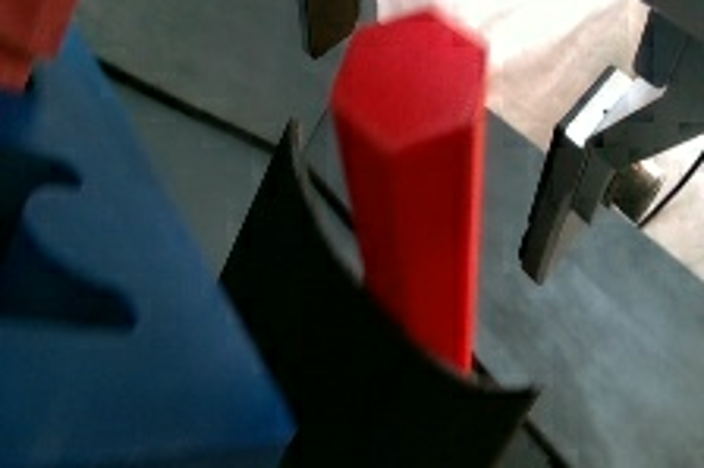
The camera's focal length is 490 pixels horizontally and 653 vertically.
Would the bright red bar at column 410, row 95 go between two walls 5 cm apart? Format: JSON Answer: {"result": true}
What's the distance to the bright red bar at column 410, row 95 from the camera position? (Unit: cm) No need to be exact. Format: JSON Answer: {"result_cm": 12}
